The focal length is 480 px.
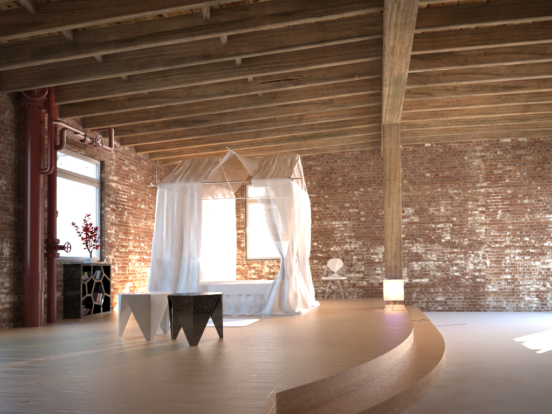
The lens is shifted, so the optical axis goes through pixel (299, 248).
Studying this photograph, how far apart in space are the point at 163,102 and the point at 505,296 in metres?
7.82

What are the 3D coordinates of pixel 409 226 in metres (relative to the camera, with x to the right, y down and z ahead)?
(2.42, -0.49, 10.50)

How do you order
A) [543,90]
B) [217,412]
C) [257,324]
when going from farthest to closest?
[543,90] > [257,324] > [217,412]

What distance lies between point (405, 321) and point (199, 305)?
2.92m

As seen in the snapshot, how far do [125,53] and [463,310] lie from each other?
8.11 metres

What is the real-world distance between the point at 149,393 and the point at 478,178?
9.12m

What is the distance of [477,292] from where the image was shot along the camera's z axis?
10.2 metres

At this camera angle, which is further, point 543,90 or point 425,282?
point 425,282

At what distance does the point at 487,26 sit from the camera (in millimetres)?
5767

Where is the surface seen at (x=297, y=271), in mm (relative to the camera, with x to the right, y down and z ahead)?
(-44, 454, 9051)

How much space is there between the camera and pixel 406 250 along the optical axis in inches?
413

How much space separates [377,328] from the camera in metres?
5.66

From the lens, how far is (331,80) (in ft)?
21.9

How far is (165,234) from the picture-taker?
7581 millimetres

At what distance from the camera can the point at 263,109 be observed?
26.3 ft

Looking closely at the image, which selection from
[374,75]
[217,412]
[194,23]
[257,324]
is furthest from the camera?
[374,75]

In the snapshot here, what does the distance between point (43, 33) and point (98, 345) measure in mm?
3224

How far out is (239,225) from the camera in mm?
11139

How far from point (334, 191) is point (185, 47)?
5.59 metres

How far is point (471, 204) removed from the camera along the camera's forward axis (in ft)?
33.8

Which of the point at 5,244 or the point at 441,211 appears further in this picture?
the point at 441,211

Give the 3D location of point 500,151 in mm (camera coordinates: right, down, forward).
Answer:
(4316, -2087, 10238)

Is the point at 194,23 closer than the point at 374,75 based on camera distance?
Yes
